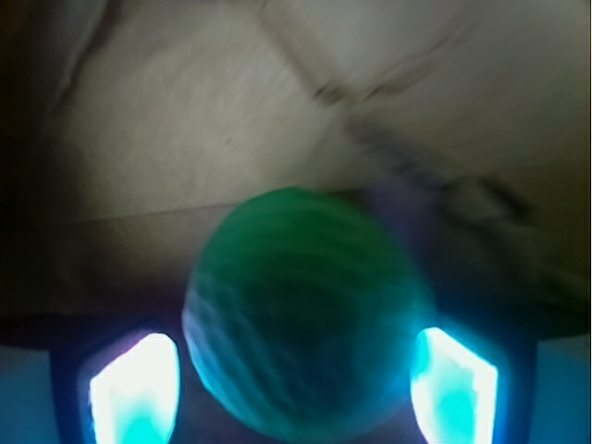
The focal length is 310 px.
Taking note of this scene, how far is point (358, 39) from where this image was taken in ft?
0.206

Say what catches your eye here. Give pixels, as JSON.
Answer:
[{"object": "green ball", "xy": [305, 315]}]

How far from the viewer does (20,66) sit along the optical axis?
69mm

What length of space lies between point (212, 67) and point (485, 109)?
0.061m

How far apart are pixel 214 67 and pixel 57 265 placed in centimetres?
7.3

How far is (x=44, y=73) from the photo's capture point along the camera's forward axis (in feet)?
0.232

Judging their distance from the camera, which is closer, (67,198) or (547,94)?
(547,94)

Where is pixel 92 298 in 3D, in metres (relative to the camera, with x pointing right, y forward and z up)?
(-0.057, 0.089, -0.022)

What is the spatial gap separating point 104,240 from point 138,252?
1.0 centimetres

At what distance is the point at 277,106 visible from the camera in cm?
6.9

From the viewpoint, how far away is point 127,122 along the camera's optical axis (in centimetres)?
7.3

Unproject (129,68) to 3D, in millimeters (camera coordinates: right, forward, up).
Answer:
(-36, 68, 37)

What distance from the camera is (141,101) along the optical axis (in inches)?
2.80

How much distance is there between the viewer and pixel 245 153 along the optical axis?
0.238 feet

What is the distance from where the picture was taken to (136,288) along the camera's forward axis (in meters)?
0.086

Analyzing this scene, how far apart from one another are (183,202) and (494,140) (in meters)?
0.075
